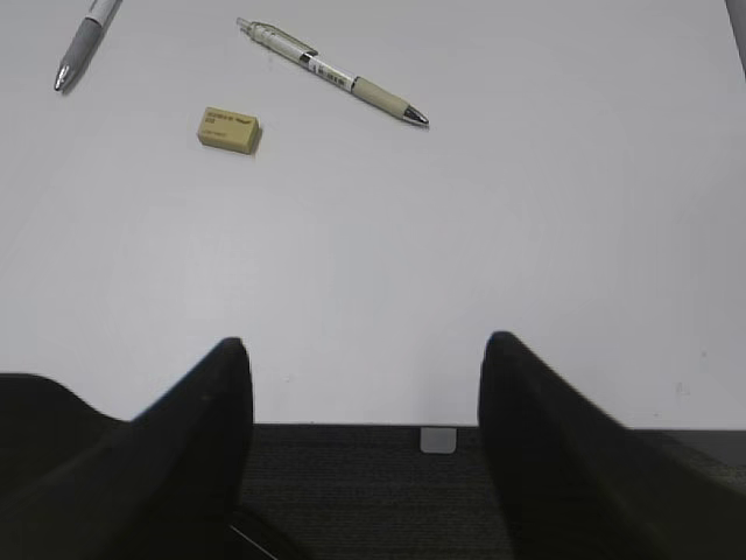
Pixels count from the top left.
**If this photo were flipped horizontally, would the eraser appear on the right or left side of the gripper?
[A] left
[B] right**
B

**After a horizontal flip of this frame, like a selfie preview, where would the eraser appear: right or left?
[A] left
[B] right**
B

